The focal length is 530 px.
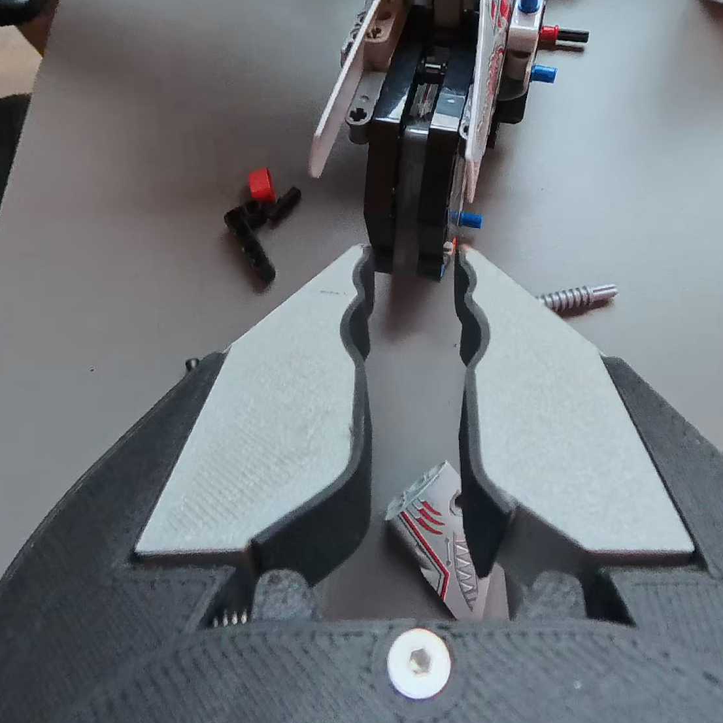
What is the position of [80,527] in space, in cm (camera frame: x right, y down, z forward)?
(-3.4, 2.0, 7.3)

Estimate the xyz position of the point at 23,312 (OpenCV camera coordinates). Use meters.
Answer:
(-0.126, -0.022, 0.216)

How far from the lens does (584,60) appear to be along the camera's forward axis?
20.6 cm

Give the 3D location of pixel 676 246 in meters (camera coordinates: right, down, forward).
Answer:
(0.117, -0.043, 0.177)

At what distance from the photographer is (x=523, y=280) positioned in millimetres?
184

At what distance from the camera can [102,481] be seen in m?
0.078

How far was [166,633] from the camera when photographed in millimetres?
62

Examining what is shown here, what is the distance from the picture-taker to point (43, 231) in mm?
225

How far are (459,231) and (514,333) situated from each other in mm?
106

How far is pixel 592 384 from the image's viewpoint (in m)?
0.086

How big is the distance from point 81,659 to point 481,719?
40mm

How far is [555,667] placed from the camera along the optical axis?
5.2 cm

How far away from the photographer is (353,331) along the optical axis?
0.107 metres

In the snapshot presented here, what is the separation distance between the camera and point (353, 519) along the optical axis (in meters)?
0.076
